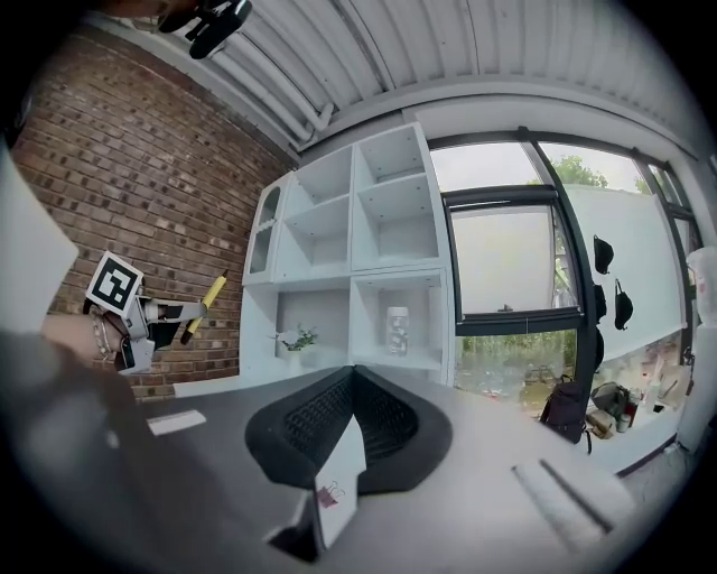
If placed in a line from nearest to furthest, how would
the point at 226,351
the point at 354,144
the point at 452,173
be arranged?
the point at 354,144 < the point at 226,351 < the point at 452,173

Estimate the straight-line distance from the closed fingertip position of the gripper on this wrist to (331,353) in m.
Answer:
0.84

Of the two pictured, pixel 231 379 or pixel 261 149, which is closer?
pixel 231 379

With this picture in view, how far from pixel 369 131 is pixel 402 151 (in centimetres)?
78.5

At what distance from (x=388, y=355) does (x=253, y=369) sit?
830 mm

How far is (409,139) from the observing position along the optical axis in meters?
0.59

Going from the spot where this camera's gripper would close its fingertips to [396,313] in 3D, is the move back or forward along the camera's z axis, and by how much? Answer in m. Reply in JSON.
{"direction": "forward", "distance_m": 0.385}

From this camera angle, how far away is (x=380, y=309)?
2.406ft

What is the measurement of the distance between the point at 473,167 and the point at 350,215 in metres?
1.23

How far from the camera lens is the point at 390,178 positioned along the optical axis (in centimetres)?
81.2

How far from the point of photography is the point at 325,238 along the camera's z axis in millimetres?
937

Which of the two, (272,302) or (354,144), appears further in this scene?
(272,302)

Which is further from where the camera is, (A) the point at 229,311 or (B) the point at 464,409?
(A) the point at 229,311

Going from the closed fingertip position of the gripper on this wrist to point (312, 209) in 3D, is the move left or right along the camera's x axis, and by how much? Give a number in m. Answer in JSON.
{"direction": "left", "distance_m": 0.191}

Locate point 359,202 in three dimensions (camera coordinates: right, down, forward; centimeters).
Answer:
(0.6, -30.7, 60.1)

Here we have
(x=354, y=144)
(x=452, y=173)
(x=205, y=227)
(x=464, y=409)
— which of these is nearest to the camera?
(x=464, y=409)

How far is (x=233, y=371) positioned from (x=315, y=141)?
180.6 cm

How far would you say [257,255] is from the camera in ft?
2.70

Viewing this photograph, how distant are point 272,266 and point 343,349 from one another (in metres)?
0.54

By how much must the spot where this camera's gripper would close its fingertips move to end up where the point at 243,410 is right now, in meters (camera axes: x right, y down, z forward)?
(-0.040, -0.001, -0.055)

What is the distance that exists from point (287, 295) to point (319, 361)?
1.552 feet

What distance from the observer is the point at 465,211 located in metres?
1.00

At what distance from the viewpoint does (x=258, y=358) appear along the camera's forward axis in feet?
2.86

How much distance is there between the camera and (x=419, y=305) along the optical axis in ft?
2.35

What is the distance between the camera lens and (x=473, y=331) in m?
0.82

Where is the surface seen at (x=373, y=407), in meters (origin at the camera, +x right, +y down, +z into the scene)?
(0.009, 0.070, 0.083)

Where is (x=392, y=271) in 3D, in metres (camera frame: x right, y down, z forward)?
(0.100, -0.034, 0.474)
